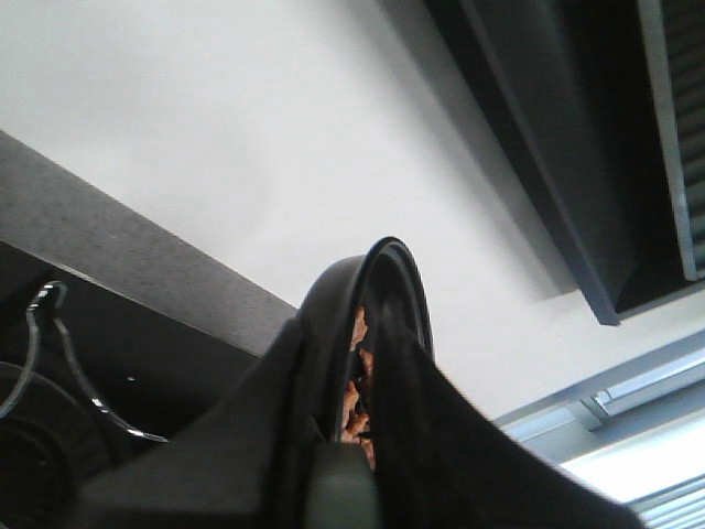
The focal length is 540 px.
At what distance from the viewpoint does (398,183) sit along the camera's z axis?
54.4 cm

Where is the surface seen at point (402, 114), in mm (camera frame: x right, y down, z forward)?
(43, -111, 477)

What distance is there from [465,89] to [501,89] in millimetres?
85

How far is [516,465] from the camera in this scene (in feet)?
0.226

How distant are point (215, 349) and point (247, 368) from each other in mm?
47

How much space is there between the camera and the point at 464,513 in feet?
0.199

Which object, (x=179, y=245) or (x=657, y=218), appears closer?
(x=179, y=245)

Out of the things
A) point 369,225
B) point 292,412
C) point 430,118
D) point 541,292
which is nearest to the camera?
point 292,412

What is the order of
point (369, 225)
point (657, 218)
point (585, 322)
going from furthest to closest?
point (585, 322) > point (657, 218) > point (369, 225)

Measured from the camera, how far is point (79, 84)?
39.7 centimetres

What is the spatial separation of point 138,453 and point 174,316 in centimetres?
17.8

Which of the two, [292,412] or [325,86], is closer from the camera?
[292,412]

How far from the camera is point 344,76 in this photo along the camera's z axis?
0.435m

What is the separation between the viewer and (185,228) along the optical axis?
0.535m

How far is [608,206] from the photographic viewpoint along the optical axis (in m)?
0.593

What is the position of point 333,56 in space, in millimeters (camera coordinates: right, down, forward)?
(-16, -142, 419)

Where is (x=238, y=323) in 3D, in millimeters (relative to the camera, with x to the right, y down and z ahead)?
(-121, 88, 569)

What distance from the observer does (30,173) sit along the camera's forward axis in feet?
1.371

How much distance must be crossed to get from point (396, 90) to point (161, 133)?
19.7cm

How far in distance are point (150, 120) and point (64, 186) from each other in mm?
91

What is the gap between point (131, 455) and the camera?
0.324m

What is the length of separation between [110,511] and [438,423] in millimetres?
44

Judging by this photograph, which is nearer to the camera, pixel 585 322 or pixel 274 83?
pixel 274 83
